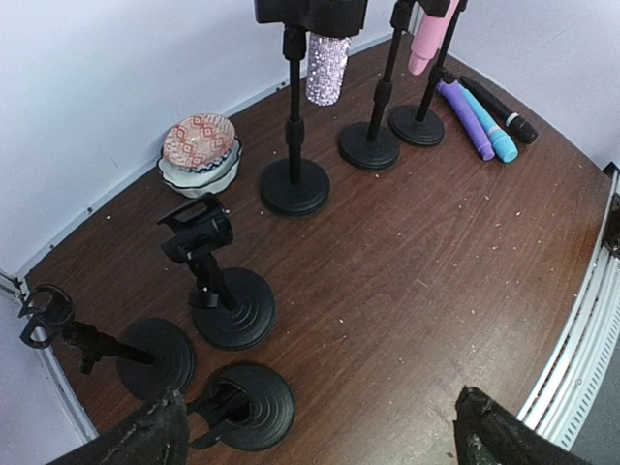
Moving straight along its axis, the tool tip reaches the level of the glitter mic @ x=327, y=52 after 24.9cm.
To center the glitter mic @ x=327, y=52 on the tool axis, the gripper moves 0.5cm to the right and 13.5cm up.
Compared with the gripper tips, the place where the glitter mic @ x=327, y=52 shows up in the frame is higher.
